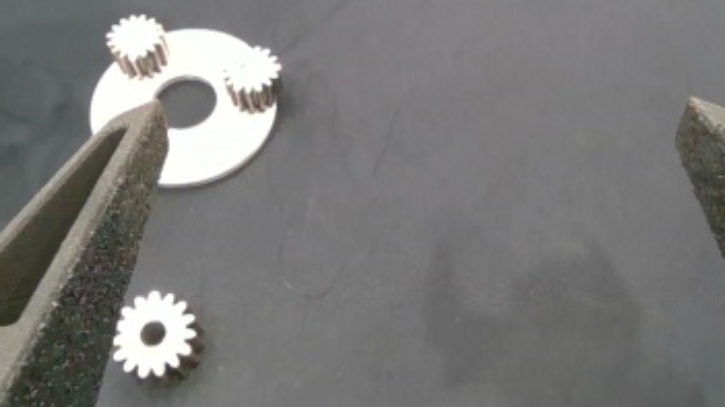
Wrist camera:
<question>In the real world, how wide is the smaller gear seen at <253, 77>? I need it in inches. Just the number.</question>
<answer>1.7</answer>
